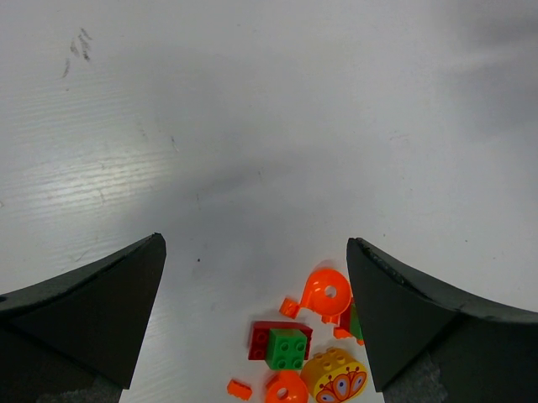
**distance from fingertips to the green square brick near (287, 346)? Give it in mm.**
190 millimetres.

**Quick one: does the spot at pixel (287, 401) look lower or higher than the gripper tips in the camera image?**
Lower.

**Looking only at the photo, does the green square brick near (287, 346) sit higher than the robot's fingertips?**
No.

